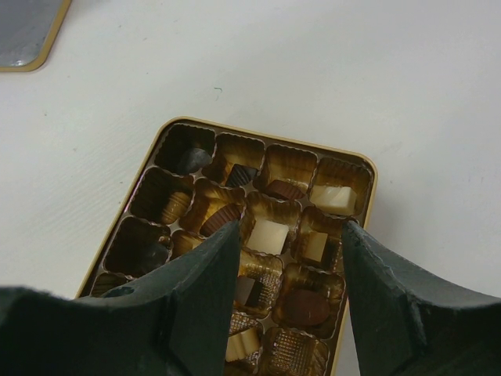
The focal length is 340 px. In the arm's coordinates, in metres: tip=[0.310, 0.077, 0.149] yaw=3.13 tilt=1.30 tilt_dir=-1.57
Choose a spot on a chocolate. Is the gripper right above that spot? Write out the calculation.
Chocolate: pixel (229, 213)
Where the gripper would land: (299, 270)
Offset right in the picture ≈ -0.055 m
Offset up in the picture ≈ 0.045 m
Picture right, in the arm's axes = (cos(yaw), sin(yaw)) = (cos(3.13), sin(3.13)) = (-1.000, 0.012)
Picture up, in the arm's axes = (-sin(yaw), cos(yaw)) = (-0.012, -1.000)
Move = offset right · picture right + offset up · picture up = -0.055 · (-1.000, 0.012) + 0.045 · (-0.012, -1.000) = (0.054, -0.046) m
Target = tip + move = (0.310, 0.077) + (0.054, -0.046) = (0.364, 0.031) m
Distance to move = √(0.054² + (-0.046)²) = 0.071 m
Lined up (within 0.02 m)? 0.071 ≥ 0.02, so no
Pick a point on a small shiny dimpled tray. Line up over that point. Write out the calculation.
Small shiny dimpled tray: pixel (222, 174)
Where the gripper would land: (299, 270)
Offset right in the picture ≈ -0.065 m
Offset up in the picture ≈ 0.082 m
Picture right, in the arm's axes = (cos(yaw), sin(yaw)) = (cos(3.13), sin(3.13)) = (-1.000, 0.012)
Picture up, in the arm's axes = (-sin(yaw), cos(yaw)) = (-0.012, -1.000)
Move = offset right · picture right + offset up · picture up = -0.065 · (-1.000, 0.012) + 0.082 · (-0.012, -1.000) = (0.064, -0.083) m
Target = tip + move = (0.310, 0.077) + (0.064, -0.083) = (0.374, -0.006) m
Distance to move = √(0.064² + (-0.083)²) = 0.105 m
Lined up already (within 0.02 m)? 0.105 ≥ 0.02, so no
